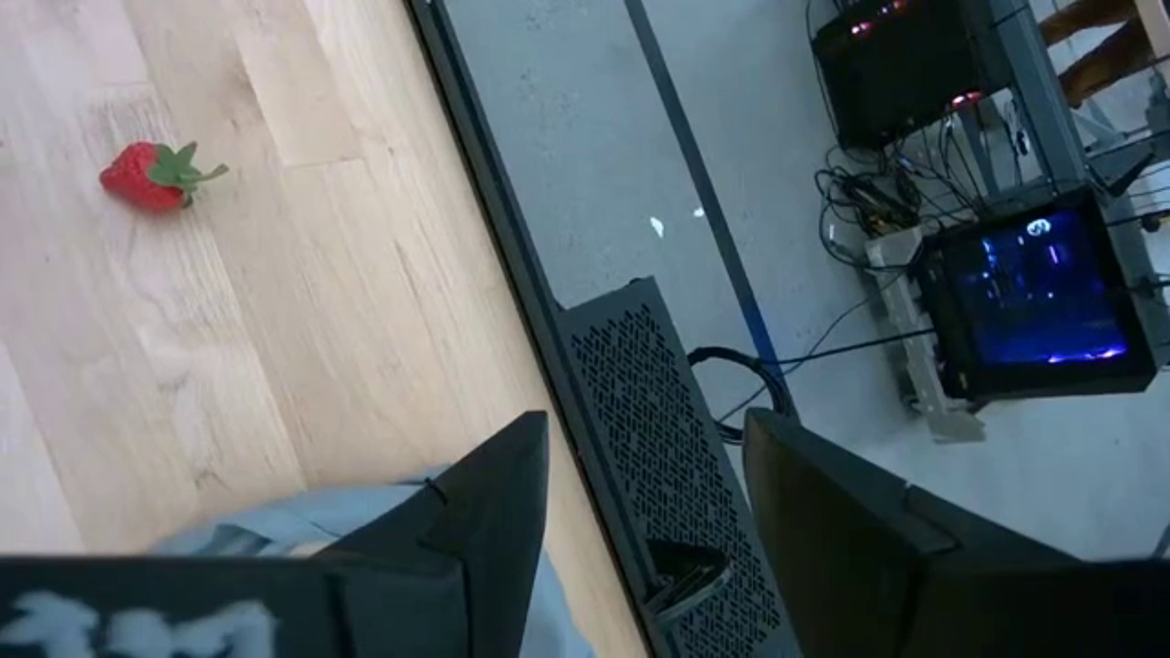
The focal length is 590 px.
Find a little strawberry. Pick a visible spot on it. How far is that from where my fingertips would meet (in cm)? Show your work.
Where the fingertips would meet: at (642, 433), depth ≈ 10.9 cm
Little strawberry: at (152, 176), depth ≈ 28.8 cm
Forward = object depth - fingertip depth = 28.8 - 10.9 = 17.9 cm
Right of the fingertips ≈ -22.3 cm
Down from the fingertips ≈ -9.5 cm
Straight-line distance = √(forward² + right² + down²) = √(17.9² + (-22.3)² + (-9.5)²) = 30.1 cm
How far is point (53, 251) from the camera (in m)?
0.286
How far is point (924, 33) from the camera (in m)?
1.960
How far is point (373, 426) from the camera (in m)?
0.348
